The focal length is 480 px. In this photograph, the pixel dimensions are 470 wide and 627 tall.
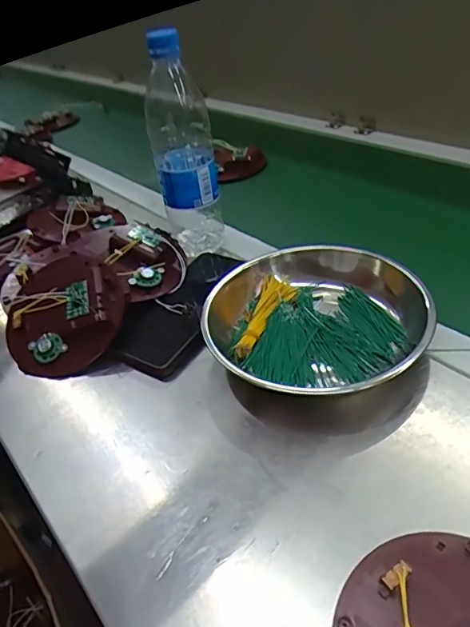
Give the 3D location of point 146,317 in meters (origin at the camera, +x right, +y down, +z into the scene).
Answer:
(-0.085, 0.003, 0.460)

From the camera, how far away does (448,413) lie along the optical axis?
34.5cm

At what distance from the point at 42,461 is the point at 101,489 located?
0.062 meters

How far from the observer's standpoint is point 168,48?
1.377 ft

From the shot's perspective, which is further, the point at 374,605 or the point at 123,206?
the point at 123,206

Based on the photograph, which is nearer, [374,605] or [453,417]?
[374,605]

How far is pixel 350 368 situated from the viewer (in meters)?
0.389

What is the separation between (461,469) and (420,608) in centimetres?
9.5

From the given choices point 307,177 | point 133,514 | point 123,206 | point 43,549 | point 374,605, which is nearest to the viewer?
point 374,605

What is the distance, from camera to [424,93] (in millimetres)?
913

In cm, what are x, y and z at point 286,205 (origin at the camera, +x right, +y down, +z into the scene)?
(8.9, -18.6, 82.1)

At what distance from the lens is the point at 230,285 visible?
1.491 feet

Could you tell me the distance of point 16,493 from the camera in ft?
4.188

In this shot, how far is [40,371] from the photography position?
0.443 metres

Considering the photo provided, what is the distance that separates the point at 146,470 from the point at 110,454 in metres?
0.033

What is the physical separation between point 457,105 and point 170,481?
89.9cm

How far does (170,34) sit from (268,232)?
465 millimetres

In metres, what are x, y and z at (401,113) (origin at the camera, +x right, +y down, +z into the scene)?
(0.320, -0.383, 0.917)

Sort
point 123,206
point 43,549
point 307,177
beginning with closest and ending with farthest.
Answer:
1. point 123,206
2. point 307,177
3. point 43,549

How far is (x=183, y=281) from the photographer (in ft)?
1.639

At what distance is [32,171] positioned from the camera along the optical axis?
803 millimetres

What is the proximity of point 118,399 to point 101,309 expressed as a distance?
0.282 feet

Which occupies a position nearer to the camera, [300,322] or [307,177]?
[300,322]
